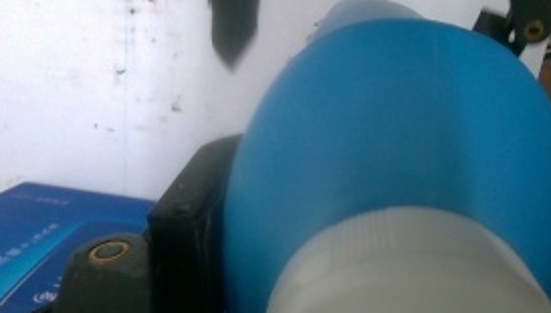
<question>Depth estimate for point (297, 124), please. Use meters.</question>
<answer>Maybe 0.076 meters.</answer>
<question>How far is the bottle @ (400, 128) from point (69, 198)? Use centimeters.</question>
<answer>That's roughly 35.0 centimeters.</answer>
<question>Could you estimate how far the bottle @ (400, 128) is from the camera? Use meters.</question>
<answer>Roughly 0.071 meters.</answer>
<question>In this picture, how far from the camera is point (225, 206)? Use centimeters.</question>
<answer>It's roughly 8.6 centimeters from the lens.</answer>
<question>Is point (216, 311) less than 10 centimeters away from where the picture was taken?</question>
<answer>yep</answer>
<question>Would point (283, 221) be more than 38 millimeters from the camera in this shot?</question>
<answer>yep</answer>
